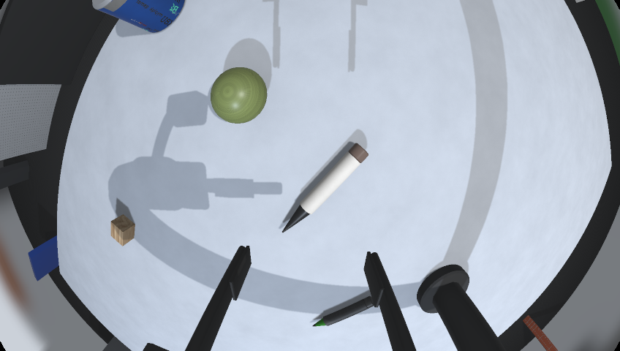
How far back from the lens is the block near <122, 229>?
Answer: About 238 mm
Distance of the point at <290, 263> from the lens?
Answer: About 266 mm
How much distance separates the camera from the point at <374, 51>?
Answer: About 205 mm
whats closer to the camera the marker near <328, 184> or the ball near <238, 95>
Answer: The ball
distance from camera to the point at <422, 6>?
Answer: About 186 mm
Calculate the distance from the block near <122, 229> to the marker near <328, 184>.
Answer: About 312 mm
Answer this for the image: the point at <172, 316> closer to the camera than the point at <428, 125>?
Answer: Nope
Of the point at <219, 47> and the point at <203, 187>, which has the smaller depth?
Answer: The point at <219, 47>
